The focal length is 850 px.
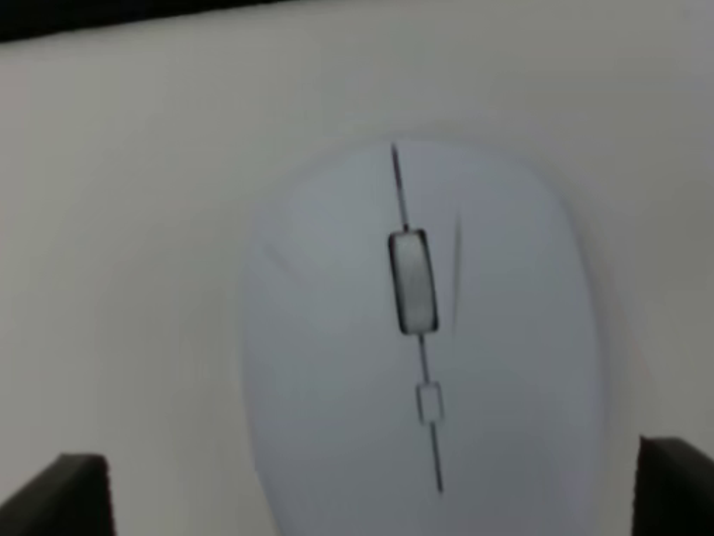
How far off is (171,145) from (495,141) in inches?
2.10

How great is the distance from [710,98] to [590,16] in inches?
0.98

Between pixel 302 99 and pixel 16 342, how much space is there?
0.07 meters

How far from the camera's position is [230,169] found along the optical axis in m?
0.14

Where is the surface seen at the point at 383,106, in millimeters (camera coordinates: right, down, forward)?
(4, -26, 140)

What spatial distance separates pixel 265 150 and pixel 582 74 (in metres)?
0.05

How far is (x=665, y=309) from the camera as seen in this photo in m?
0.15

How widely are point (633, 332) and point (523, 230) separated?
0.03 m

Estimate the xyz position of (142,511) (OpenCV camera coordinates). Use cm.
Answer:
(-3.9, 4.4, 15.5)

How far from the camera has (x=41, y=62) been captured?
13.5cm

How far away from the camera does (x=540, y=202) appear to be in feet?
0.47

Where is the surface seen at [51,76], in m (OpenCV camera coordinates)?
(-0.049, -0.030, 0.136)

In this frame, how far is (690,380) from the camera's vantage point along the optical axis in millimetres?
157

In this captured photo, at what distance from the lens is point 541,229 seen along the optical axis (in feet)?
0.47

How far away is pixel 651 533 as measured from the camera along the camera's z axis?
11.2 centimetres

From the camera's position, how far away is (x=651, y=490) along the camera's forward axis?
112 mm

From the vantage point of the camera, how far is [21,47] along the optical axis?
0.443 feet
